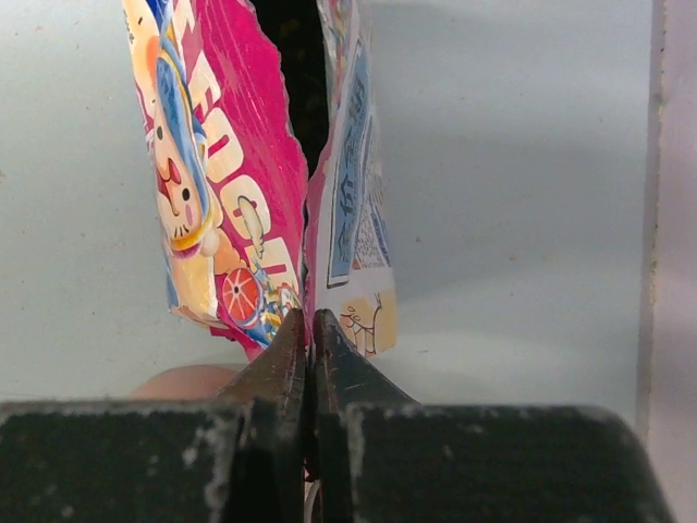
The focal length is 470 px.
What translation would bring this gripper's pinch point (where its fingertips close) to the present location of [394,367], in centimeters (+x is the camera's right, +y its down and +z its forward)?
(5.5, 8.1, 29.5)

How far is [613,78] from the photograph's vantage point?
50.7 cm

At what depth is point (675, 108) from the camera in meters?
0.517

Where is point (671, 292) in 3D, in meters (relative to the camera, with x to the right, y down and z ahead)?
(0.334, 0.032, 0.511)

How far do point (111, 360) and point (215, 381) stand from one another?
3.56 inches

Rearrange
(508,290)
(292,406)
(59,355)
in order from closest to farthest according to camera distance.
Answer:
(292,406)
(59,355)
(508,290)

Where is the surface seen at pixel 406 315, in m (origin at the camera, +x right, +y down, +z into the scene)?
(0.054, 0.051, 0.447)

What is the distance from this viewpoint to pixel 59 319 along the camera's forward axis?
371mm

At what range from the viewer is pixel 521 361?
476 mm

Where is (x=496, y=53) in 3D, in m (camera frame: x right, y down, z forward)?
(0.144, -0.205, 0.473)

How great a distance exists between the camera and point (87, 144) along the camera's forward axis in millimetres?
378

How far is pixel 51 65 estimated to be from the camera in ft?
1.218

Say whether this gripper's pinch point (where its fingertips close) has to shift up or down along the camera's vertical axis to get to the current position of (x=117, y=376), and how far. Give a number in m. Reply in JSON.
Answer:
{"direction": "down", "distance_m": 0.079}

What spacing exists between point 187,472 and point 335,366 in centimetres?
6.5

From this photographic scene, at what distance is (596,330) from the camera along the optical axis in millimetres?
499

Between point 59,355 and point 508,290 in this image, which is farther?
point 508,290

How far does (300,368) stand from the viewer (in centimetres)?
9.5

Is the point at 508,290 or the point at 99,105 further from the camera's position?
the point at 508,290

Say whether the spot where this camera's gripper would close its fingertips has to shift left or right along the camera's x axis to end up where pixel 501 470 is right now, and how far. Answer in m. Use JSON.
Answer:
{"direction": "right", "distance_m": 0.023}

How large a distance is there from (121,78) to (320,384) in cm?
39.5

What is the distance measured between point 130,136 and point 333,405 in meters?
0.385

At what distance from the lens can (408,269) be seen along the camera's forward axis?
44.8 cm

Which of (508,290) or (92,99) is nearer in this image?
(92,99)

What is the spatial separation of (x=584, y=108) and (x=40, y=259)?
535mm

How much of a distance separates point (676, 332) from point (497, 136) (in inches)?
10.81

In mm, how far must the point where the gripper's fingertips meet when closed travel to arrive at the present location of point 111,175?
314

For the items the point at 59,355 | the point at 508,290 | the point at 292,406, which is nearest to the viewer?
the point at 292,406
